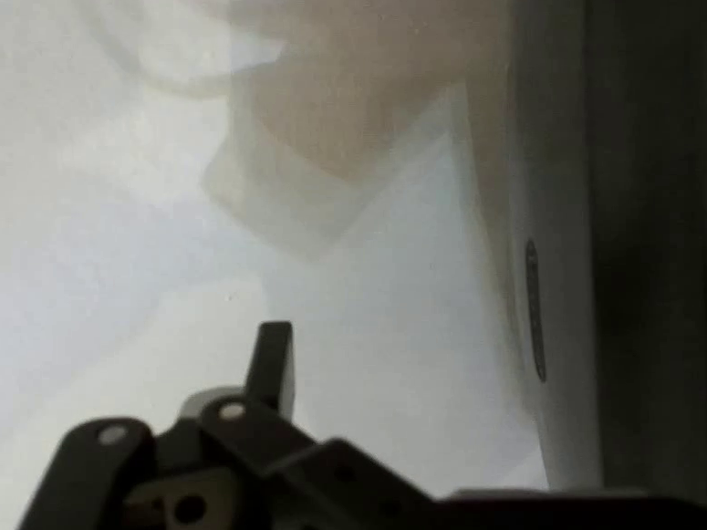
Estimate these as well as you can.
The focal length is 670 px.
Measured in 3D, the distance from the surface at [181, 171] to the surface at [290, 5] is 9.3 cm.
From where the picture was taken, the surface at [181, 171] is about 29.0 cm away.
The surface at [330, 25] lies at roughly 32.4 cm from the camera.
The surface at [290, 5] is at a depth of 31.0 cm.
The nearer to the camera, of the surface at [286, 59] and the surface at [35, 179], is the surface at [35, 179].
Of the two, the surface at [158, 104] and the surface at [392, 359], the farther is the surface at [392, 359].
